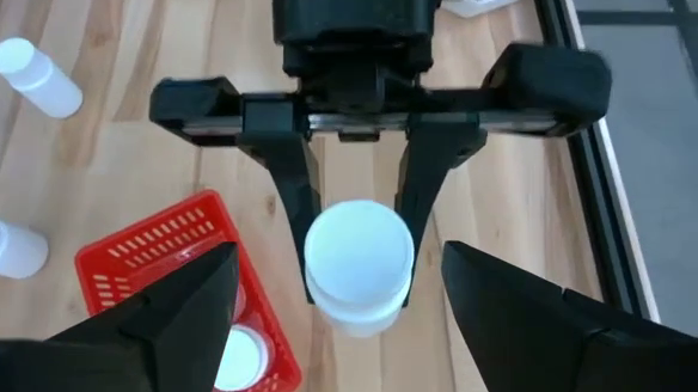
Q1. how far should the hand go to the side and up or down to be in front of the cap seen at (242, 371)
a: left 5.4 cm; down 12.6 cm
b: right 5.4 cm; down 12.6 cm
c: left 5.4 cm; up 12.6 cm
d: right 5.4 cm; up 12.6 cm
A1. a

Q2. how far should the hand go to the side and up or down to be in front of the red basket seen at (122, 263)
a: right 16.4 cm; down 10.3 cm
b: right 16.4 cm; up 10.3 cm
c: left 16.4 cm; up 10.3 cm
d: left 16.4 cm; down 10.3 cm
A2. d

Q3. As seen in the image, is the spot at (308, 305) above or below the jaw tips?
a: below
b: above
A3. a

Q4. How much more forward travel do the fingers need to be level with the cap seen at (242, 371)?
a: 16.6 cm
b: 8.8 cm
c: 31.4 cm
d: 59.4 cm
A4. b

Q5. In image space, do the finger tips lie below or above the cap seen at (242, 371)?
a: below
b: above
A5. b

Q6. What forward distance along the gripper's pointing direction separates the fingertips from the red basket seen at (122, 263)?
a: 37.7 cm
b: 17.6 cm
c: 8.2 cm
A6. b

